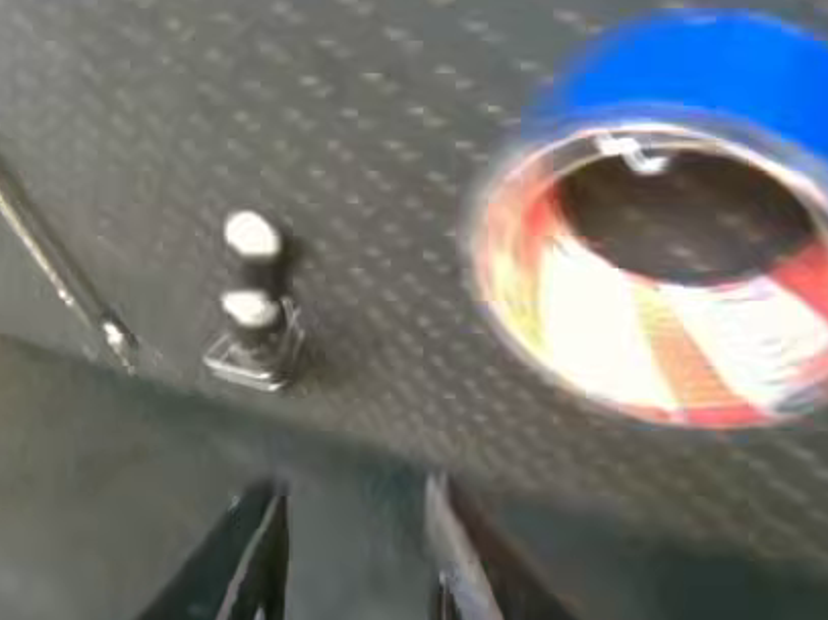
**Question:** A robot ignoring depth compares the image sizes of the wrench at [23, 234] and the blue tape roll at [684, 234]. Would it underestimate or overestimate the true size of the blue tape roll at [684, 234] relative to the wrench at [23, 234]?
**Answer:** Overestimate

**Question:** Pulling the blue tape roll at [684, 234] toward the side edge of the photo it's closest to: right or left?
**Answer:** Right

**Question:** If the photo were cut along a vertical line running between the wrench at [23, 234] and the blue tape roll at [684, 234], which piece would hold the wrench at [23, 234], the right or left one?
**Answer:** Left

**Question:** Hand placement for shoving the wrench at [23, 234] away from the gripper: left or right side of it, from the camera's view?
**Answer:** Right

